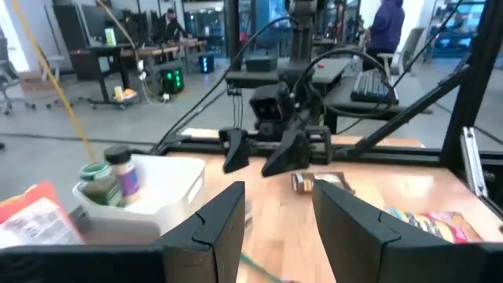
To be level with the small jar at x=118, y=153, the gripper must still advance 33cm.
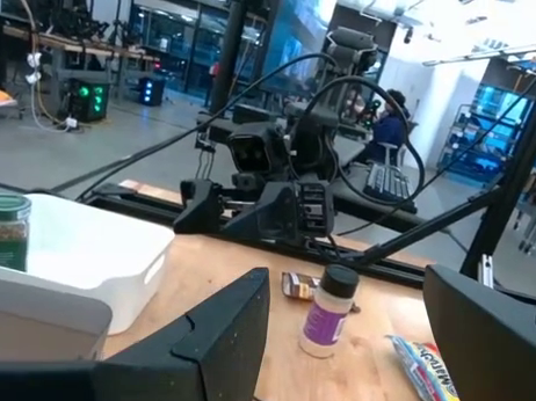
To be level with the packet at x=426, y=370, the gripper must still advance 26cm.
